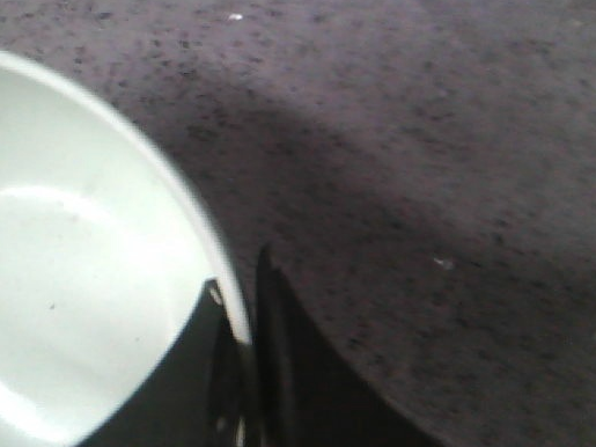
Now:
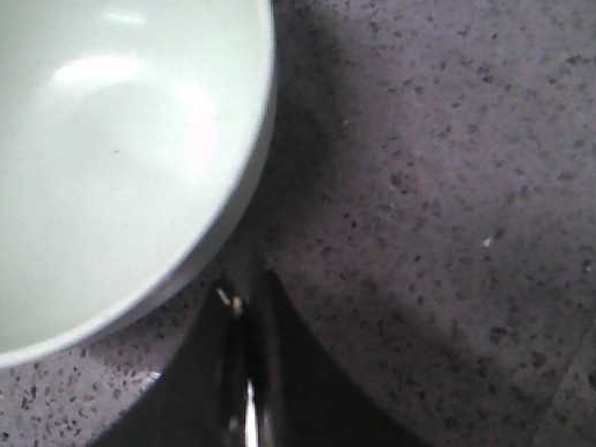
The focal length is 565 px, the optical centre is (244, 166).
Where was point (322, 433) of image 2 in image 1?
on the gripper
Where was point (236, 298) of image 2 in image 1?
on the gripper
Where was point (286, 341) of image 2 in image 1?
on the gripper
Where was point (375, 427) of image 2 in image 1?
on the gripper
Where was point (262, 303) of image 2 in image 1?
on the gripper
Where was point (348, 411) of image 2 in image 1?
on the gripper
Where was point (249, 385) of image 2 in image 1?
on the gripper
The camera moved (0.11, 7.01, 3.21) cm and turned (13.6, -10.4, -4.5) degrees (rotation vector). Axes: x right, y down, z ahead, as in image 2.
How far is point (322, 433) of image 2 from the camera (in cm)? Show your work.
Same point in image 1: it moves with the camera, so can't triangulate
Depth ≈ 6.5 cm
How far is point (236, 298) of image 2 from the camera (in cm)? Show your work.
Same point in image 1: it moves with the camera, so can't triangulate
Depth ≈ 10.2 cm
